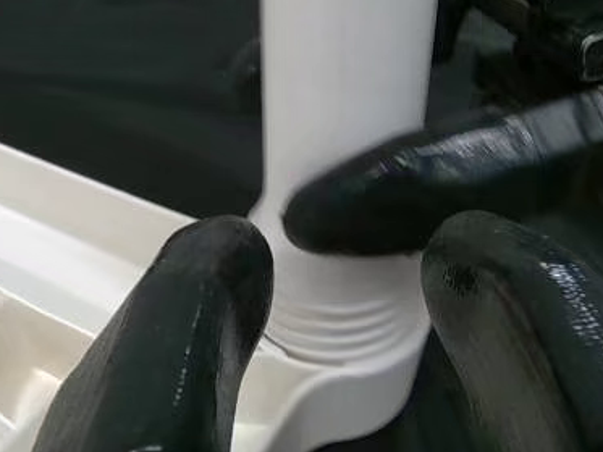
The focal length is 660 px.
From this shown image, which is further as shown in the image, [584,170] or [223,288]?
[584,170]

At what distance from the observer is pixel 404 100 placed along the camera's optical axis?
0.150 metres

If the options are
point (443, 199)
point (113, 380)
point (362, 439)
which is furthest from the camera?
point (362, 439)

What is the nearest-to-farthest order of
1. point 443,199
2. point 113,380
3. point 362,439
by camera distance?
point 113,380, point 443,199, point 362,439

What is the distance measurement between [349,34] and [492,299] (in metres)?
0.081

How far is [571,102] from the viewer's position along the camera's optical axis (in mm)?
145

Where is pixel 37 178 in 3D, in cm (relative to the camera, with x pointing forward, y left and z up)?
(21.7, 8.8, 1.6)

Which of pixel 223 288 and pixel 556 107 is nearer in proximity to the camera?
pixel 223 288

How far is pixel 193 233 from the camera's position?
0.090 metres

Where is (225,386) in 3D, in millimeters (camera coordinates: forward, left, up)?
(70, 8, -17)

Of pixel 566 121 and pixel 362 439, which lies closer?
pixel 566 121

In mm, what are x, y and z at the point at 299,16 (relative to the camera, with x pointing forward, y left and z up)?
(139, 0, 45)

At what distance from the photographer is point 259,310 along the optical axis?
0.090 metres

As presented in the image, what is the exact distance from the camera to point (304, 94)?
147 mm

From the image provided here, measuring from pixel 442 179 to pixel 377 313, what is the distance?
0.047 m

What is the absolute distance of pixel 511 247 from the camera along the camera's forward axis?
0.079 meters

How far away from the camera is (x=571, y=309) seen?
0.220 ft

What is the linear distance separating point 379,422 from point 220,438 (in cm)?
12.9

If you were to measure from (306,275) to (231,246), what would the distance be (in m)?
0.074

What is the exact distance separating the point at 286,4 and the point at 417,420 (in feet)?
0.399

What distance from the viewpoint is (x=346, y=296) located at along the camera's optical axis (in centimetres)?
16.2

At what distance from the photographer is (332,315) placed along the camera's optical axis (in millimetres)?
165
